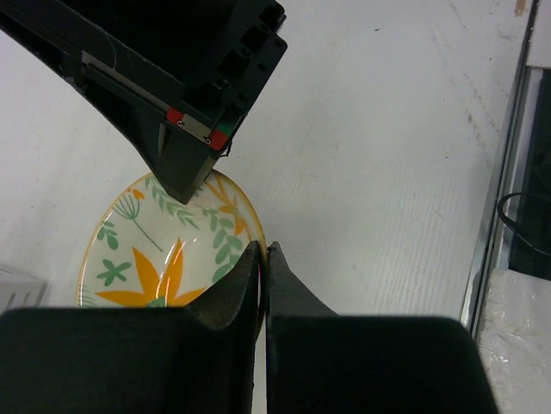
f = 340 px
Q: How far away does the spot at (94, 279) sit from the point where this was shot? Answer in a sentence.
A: The distance from the camera to the spot at (94, 279) is 18.3 centimeters.
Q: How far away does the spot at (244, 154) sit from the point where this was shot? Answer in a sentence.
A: The distance from the camera to the spot at (244, 154) is 34.8 centimeters.
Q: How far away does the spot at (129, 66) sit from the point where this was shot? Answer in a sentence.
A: The distance from the camera to the spot at (129, 66) is 8.9 centimeters.
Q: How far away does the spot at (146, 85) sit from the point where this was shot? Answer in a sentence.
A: The distance from the camera to the spot at (146, 85) is 9.3 centimeters.
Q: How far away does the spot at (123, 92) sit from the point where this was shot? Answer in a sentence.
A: The distance from the camera to the spot at (123, 92) is 9.9 centimeters.
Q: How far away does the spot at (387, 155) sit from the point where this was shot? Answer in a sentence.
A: The distance from the camera to the spot at (387, 155) is 32.8 centimeters.
